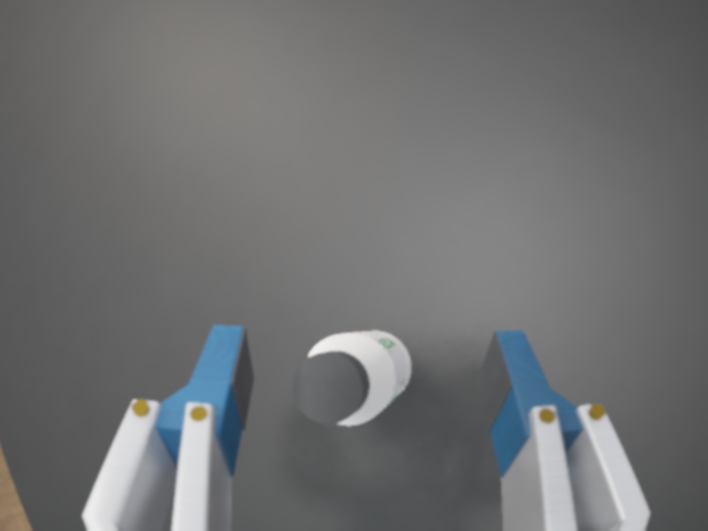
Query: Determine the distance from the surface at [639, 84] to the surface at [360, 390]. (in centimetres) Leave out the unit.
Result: 25.6
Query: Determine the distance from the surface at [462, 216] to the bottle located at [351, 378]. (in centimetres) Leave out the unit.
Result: 13.0
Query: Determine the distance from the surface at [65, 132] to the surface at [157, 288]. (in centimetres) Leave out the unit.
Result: 21.0
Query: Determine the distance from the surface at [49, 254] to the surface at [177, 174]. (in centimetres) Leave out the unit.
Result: 16.3
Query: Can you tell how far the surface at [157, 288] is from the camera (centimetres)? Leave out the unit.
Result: 31.3
